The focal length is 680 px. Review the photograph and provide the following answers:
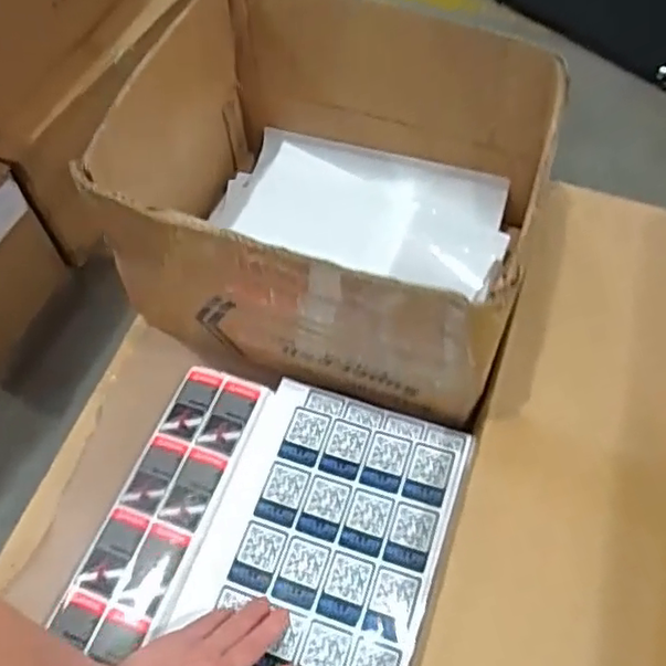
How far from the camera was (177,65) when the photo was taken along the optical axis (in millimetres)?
690

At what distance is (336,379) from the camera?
62.2cm

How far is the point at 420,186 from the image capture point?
0.721 metres

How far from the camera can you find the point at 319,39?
59.9cm

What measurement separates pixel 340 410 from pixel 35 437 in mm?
665

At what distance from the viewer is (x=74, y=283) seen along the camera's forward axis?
1.217 meters

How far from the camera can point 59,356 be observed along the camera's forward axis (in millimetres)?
1145

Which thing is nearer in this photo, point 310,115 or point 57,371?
point 310,115

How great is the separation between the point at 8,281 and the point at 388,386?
2.449 feet

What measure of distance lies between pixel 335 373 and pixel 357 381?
0.021 metres

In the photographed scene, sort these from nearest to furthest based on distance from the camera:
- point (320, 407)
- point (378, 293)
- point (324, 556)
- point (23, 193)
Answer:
point (378, 293) < point (324, 556) < point (320, 407) < point (23, 193)

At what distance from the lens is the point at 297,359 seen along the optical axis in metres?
0.622

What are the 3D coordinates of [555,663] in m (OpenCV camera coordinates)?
(0.146, 0.217, 0.457)

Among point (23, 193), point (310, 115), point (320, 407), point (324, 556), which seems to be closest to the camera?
point (324, 556)

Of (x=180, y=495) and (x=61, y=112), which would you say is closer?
(x=180, y=495)

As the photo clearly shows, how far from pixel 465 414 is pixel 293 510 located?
16.8 cm

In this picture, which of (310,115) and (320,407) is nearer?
(320,407)

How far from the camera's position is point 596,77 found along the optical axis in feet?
5.151

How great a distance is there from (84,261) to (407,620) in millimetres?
915

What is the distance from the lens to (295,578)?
55.0 centimetres

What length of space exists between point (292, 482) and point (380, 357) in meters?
0.132

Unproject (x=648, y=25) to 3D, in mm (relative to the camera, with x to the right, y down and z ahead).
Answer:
(881, -856, 1860)

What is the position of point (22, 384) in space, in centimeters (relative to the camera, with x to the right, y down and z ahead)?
(-50.2, 8.4, 111.6)
